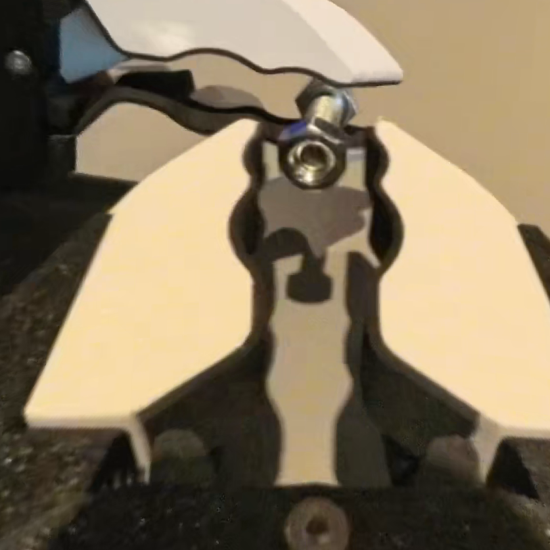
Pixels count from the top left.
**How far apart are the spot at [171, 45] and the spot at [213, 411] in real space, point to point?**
~3.8 in.

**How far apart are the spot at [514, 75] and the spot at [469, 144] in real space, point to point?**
~2.1 in.

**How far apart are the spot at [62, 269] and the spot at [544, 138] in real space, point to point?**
~8.3 in.

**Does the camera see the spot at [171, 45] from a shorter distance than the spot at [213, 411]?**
No.

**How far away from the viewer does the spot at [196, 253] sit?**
~3.4 in.

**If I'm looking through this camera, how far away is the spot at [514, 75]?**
~9.5 in.

